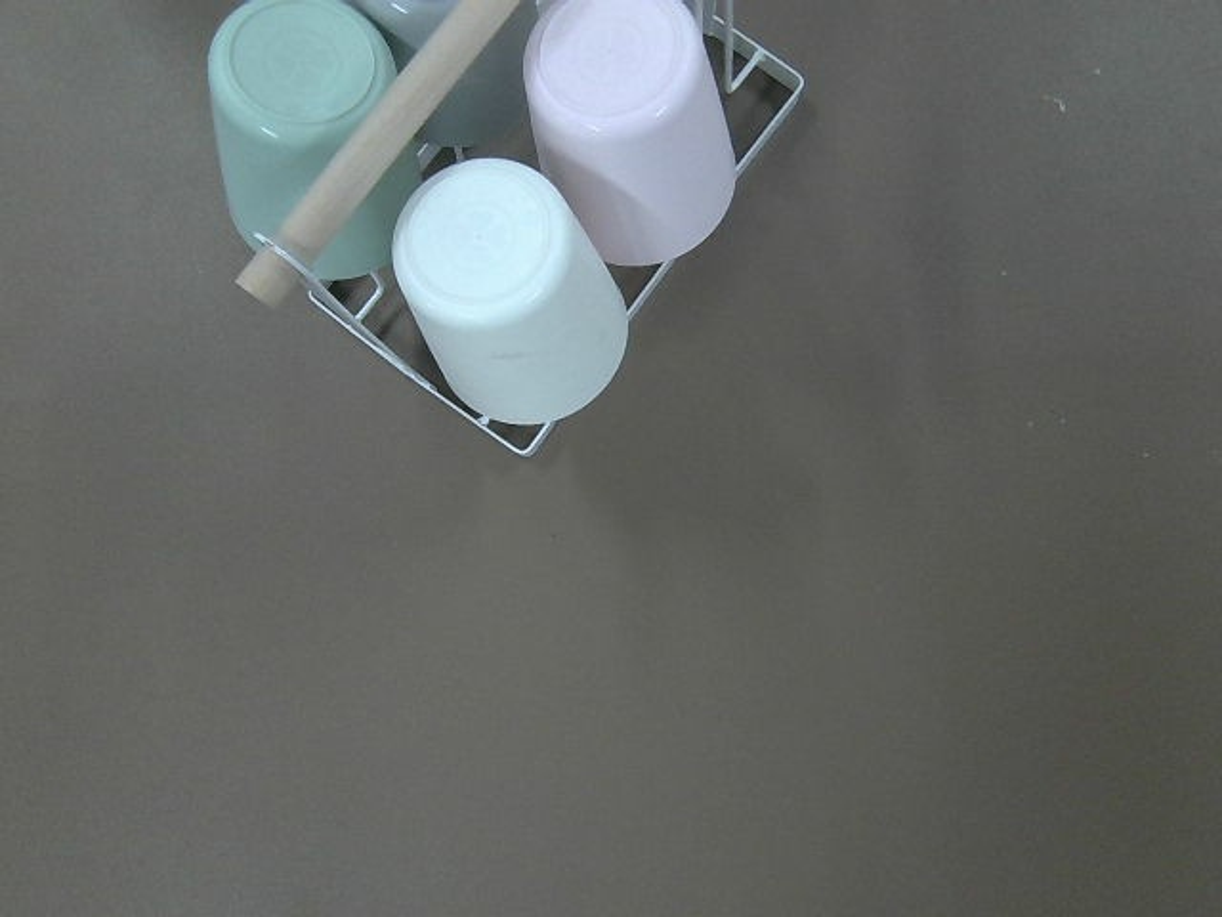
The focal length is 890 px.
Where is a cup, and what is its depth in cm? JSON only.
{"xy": [516, 300], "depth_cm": 26.1}
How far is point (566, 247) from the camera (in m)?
0.27
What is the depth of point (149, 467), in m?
0.42
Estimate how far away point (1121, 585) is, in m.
0.41
